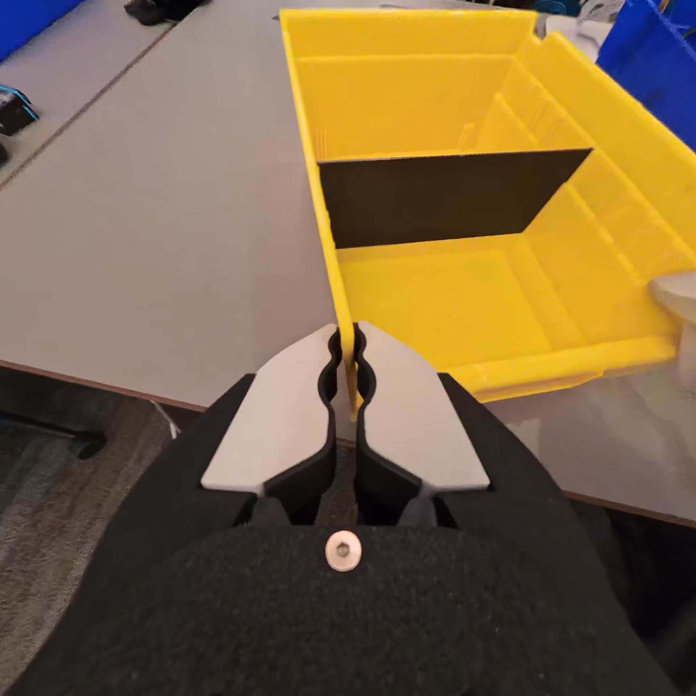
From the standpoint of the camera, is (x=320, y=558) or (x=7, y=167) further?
(x=7, y=167)

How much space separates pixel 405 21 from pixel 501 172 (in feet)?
0.479

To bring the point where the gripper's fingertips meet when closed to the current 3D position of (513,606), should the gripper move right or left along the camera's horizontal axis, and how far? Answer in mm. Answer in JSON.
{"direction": "right", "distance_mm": 26}

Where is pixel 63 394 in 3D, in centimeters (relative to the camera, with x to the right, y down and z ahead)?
(-85.2, 13.9, 87.6)

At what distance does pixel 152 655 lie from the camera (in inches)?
1.53

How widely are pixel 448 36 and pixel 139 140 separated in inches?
12.46

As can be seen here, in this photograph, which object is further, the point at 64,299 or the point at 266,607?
the point at 64,299

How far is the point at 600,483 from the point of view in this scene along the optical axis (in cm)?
18.6

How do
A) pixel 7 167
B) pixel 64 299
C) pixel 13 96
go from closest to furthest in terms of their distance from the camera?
pixel 64 299, pixel 7 167, pixel 13 96

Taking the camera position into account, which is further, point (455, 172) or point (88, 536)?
point (88, 536)

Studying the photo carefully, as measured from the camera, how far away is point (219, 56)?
0.394 meters

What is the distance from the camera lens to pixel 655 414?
207mm

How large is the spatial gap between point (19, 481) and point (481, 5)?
4.785ft

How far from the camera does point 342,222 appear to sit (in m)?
0.224

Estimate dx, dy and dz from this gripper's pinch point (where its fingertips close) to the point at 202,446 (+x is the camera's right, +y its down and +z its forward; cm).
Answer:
(-3.4, 3.4, -7.2)

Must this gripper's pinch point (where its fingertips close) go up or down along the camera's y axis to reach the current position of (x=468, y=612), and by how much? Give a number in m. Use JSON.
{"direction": "down", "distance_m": 0.048}

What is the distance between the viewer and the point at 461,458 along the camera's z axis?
68mm

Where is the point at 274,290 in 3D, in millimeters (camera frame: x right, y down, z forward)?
(-60, -48, 241)

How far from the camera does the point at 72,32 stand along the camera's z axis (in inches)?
17.00

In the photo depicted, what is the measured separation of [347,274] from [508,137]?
0.666 feet

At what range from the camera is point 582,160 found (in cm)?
20.7

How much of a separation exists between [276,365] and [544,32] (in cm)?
70.7

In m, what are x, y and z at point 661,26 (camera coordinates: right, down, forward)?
(0.270, -0.277, 0.251)

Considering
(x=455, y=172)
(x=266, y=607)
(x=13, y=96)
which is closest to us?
(x=266, y=607)

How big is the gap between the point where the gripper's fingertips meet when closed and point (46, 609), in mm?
1052

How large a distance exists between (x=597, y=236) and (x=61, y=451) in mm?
1200

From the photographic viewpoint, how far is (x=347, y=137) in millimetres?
287
